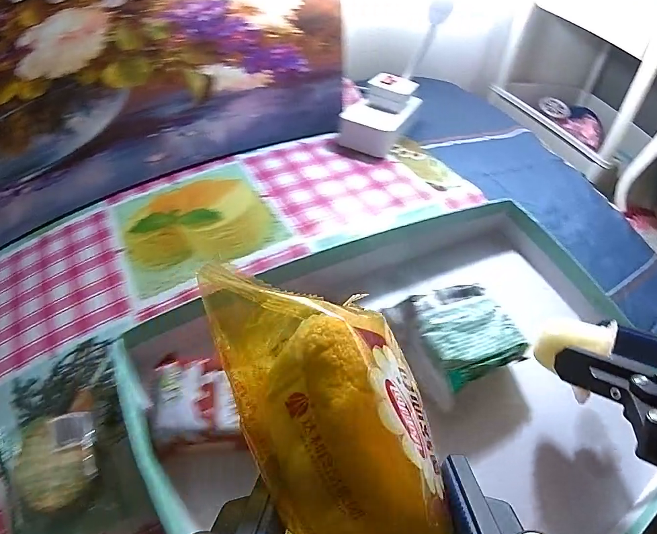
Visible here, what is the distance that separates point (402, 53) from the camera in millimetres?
514

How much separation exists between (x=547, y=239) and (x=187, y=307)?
0.819 ft

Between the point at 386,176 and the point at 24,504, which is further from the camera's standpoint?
the point at 386,176

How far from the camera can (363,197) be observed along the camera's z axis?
32.8 centimetres

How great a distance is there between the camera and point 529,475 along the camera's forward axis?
181mm

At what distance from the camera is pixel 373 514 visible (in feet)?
0.25

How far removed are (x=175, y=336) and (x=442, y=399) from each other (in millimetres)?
146

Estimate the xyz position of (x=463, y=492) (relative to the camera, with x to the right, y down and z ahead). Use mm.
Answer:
(32, 53, 84)

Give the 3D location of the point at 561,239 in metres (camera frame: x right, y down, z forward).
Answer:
(0.204, -0.033, 0.325)

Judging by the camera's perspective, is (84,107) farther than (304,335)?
Yes

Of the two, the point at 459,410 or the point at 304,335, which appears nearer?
the point at 304,335

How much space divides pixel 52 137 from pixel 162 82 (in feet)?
0.32

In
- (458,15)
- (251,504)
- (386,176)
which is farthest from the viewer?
(458,15)

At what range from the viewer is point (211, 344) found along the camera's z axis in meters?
0.23

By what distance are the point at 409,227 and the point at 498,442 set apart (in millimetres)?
144

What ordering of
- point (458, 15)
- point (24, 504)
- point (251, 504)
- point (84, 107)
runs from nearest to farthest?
point (251, 504) → point (24, 504) → point (84, 107) → point (458, 15)

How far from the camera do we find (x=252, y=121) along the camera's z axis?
355 mm

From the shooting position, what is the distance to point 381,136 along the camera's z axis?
0.36 m

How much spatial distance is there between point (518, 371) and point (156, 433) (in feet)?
0.68

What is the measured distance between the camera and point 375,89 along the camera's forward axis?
0.37m

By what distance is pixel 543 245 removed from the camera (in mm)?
283

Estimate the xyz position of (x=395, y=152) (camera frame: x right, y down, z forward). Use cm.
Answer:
(6.1, -11.1, 38.3)

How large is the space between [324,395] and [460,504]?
41 millimetres
